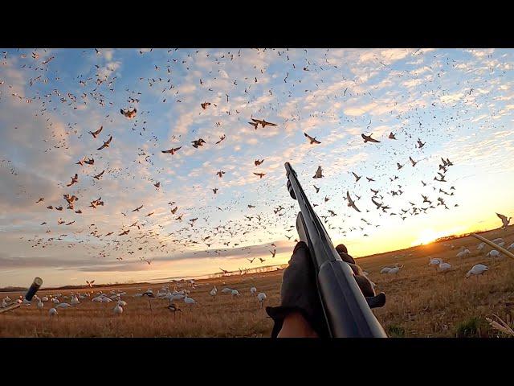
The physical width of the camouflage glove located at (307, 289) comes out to 11 centimeters.
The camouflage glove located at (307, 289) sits 60 centimeters from the camera.
